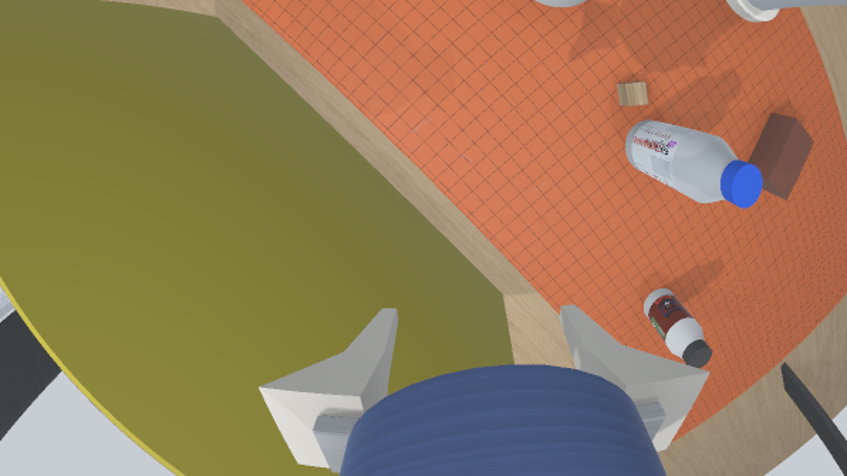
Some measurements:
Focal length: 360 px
How much farther forward along the approach axis is the bottle near [677, 327] than the fingertips? Use a full sentence. -> Counting only the direction the gripper points, the bottle near [677, 327] is ahead of the jaw tips by 14.3 centimetres.
How much farther forward along the approach axis is the cube near [633, 93] than the fingertips? Use a full sentence. -> Counting only the direction the gripper points, the cube near [633, 93] is ahead of the jaw tips by 19.7 centimetres.
How much farther forward along the approach axis is the block near [780, 154] than the fingertips? Use a full sentence. -> Counting only the direction the gripper points, the block near [780, 154] is ahead of the jaw tips by 16.7 centimetres.
How much farther forward along the approach axis is the bottle near [692, 164] than the fingertips? Use a full sentence. -> Counting only the direction the gripper points, the bottle near [692, 164] is ahead of the jaw tips by 10.4 centimetres.
How much farther forward along the approach axis is point [216, 301] than the fingertips? Use a full sentence. -> Counting only the direction the gripper points, point [216, 301] is ahead of the jaw tips by 23.5 centimetres.
How much farther forward along the approach axis is point [239, 405] than the fingertips? Use a full sentence. -> Counting only the direction the gripper points, point [239, 405] is ahead of the jaw tips by 12.6 centimetres.
